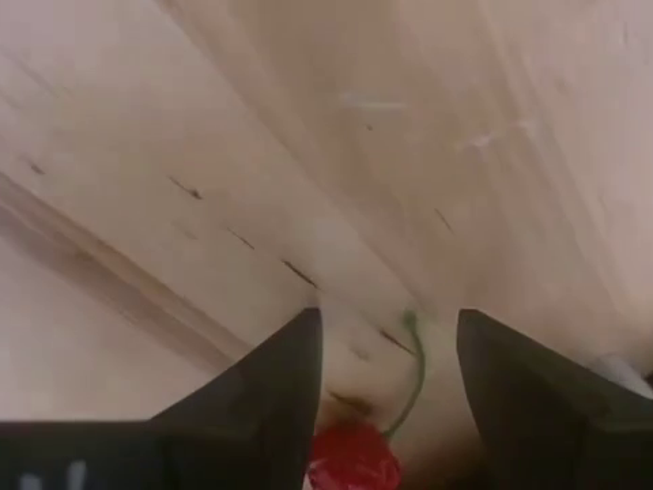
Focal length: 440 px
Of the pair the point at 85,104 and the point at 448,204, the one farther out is the point at 448,204.
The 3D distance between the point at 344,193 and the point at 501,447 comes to 0.060 m.
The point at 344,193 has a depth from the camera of 0.097 m.
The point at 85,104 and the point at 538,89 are 0.089 m apart.
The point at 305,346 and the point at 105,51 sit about 0.063 m from each other.
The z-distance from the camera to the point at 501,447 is 0.081 m.
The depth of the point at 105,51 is 0.078 m.
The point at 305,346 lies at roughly 0.084 m from the camera.
